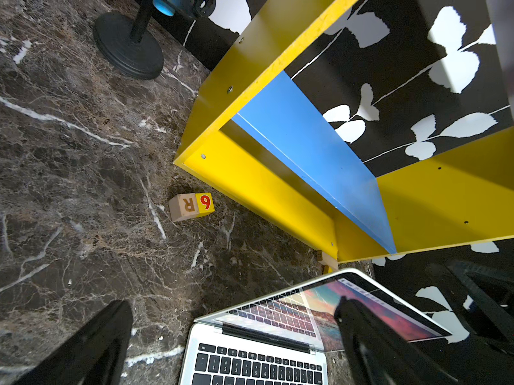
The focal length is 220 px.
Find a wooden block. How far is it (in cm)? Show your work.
Position in the image: (193, 205)
Opposite edges: (169, 209), (212, 200)
Apparent size = √((212 − 169)² + (209 − 200)²) = 44 px
Actual size ≈ 6.4 cm
Depth = focal length × actual size ÷ apparent size = 220 × 6.4 ÷ 44 = 32.0 cm
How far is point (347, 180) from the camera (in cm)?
43.6
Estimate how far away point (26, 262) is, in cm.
19.9
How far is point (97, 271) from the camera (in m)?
0.232
